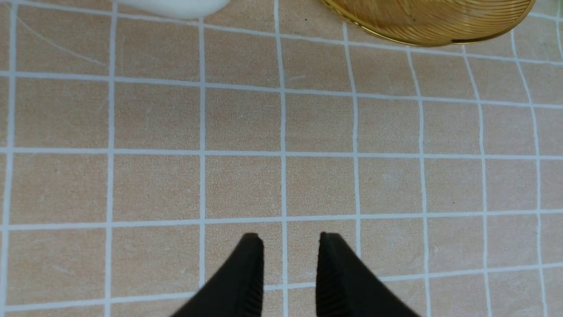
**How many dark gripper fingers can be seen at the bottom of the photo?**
There are two dark gripper fingers.

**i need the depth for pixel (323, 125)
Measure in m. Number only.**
0.262

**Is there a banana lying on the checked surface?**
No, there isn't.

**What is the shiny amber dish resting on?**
It is resting on a brown surface with a grid of pale lines.

